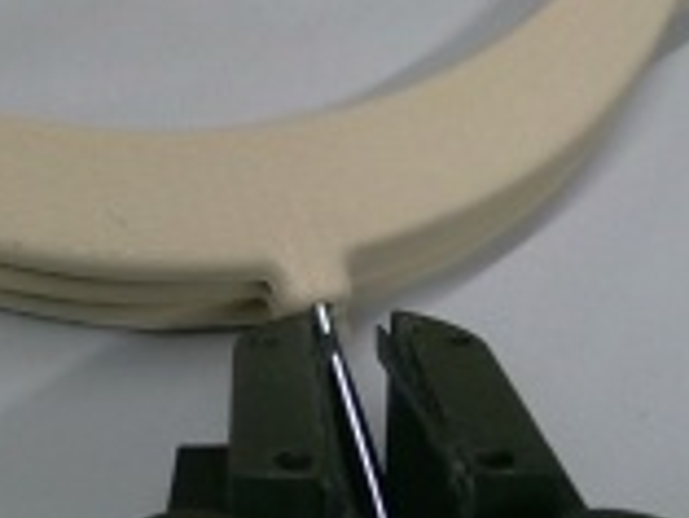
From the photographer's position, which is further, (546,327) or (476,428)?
(546,327)

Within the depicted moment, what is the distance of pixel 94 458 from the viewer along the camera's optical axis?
0.356 feet

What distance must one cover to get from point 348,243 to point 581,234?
0.042 meters

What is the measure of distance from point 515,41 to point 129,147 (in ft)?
0.179

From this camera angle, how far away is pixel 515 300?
0.424 ft

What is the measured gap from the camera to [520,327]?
128 millimetres

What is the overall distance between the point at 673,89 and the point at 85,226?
0.300 ft

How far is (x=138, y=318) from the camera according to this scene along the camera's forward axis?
114 millimetres

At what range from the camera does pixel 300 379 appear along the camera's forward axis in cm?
8.4

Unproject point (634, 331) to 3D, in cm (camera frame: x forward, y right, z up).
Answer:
(13.1, 3.8, -1.0)

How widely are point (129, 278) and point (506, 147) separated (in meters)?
0.051

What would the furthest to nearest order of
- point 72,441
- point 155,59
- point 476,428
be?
point 155,59 > point 72,441 > point 476,428

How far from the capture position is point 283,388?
8.2 centimetres

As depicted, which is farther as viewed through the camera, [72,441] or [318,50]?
[318,50]

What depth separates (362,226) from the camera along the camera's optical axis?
113 mm

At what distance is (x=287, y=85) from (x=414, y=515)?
7.3cm

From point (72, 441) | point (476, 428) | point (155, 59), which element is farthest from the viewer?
point (155, 59)

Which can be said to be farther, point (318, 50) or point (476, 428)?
point (318, 50)

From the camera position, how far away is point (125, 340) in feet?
0.379

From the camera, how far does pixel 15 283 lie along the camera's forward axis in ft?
0.360

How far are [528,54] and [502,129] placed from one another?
13mm

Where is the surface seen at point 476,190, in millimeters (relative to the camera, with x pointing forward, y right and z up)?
(121, 16, 8)

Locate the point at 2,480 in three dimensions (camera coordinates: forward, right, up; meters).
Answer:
(0.105, -0.040, -0.026)
